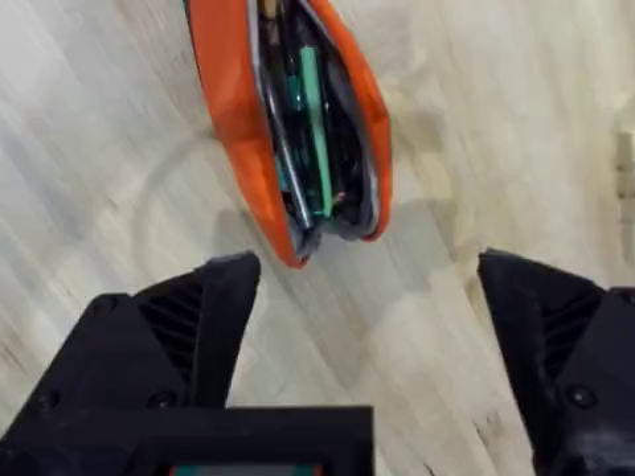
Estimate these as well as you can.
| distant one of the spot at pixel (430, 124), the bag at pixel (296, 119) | The spot at pixel (430, 124) |
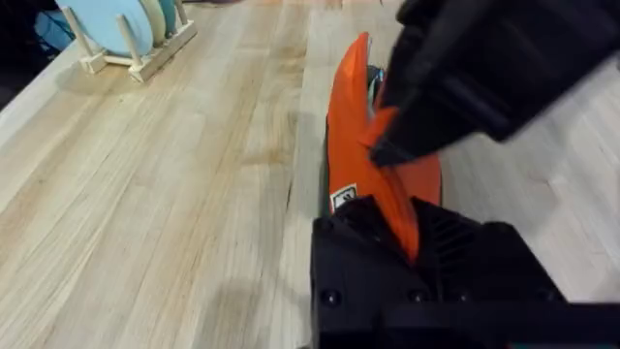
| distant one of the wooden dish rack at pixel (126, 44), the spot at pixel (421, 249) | The wooden dish rack at pixel (126, 44) |
